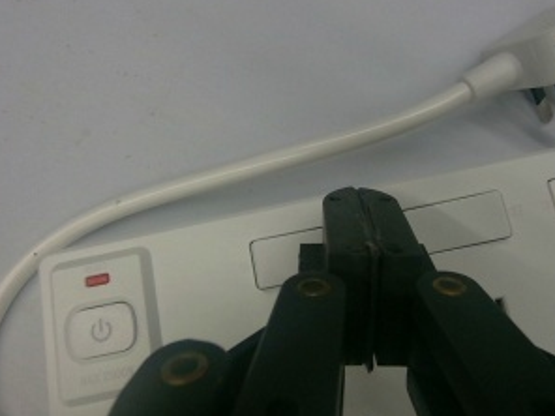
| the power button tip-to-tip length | 19 mm |
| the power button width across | 13 mm |
